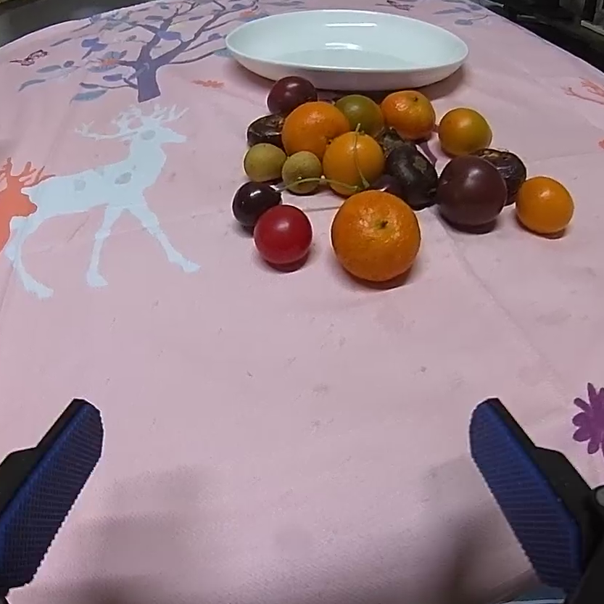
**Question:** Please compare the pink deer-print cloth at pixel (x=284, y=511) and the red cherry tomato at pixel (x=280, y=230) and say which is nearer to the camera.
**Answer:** pink deer-print cloth

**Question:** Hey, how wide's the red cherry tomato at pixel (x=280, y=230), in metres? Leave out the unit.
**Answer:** 0.029

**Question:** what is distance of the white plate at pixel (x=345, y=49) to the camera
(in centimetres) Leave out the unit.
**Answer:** 46.5

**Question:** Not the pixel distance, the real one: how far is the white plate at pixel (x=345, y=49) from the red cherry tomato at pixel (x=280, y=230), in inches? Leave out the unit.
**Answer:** 13.9

